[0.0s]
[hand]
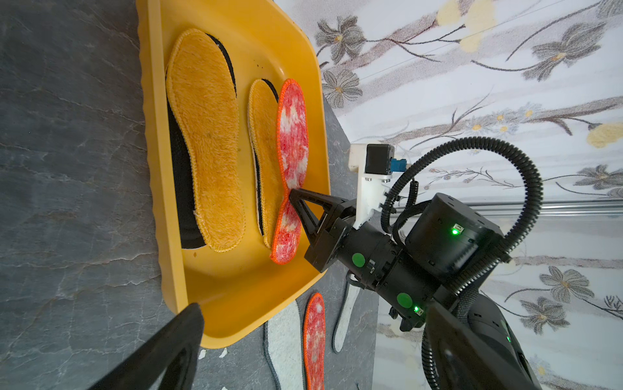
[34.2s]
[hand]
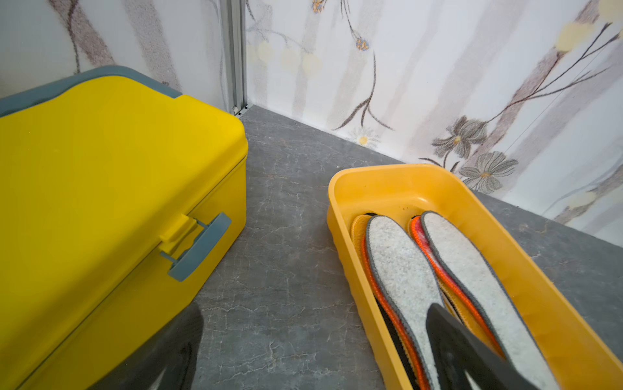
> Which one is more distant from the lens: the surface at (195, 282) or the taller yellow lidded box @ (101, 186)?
surface at (195, 282)
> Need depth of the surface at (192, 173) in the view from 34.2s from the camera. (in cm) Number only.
15.2
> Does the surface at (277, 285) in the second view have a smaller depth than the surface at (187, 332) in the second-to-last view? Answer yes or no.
No.
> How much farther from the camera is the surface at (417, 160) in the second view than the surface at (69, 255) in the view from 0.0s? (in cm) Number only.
33.9
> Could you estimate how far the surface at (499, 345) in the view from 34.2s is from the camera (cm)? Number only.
24.5
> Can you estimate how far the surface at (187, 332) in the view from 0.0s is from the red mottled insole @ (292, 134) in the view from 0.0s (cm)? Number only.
23.9
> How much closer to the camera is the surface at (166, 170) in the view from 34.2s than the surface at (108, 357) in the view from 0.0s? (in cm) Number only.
3.6
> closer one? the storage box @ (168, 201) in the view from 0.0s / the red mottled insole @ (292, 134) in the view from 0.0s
storage box
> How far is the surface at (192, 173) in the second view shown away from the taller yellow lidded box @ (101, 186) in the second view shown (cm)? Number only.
4.7
